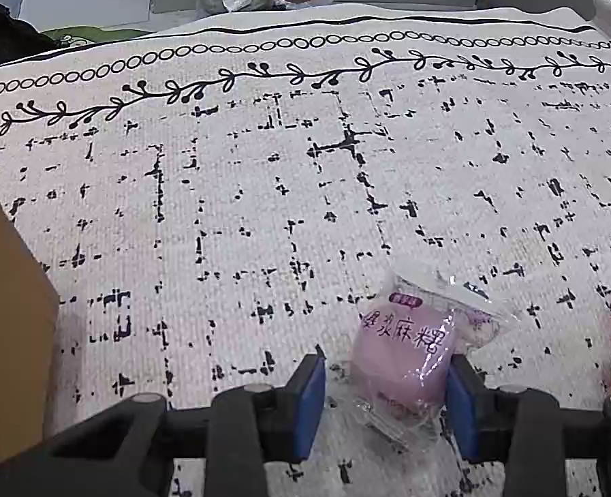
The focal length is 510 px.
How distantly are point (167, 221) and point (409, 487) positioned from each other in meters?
0.15

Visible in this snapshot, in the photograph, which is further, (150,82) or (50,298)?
(150,82)

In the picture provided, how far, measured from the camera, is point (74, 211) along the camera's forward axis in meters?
0.23

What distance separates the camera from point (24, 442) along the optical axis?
0.13 meters

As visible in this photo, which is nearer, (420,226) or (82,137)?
(420,226)

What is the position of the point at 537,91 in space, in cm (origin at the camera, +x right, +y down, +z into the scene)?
(14.3, -10.0, 28.4)

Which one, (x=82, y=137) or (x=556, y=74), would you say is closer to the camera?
(x=82, y=137)

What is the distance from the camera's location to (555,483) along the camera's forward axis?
0.203 ft

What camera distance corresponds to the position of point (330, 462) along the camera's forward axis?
6.52 inches

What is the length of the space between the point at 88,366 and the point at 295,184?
4.84 inches

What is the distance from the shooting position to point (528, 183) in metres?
0.24

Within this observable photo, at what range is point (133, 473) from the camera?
0.233 ft

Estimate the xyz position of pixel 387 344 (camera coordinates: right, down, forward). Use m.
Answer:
(0.023, 0.027, 0.140)

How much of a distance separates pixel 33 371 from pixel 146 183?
0.370ft

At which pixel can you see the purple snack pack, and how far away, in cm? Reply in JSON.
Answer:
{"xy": [405, 350], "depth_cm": 13.7}

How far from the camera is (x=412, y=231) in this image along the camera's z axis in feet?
0.72

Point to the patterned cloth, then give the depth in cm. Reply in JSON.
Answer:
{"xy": [323, 200], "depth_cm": 23.1}

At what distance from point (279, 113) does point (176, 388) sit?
5.95 inches

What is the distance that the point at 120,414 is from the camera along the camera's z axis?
0.298 ft
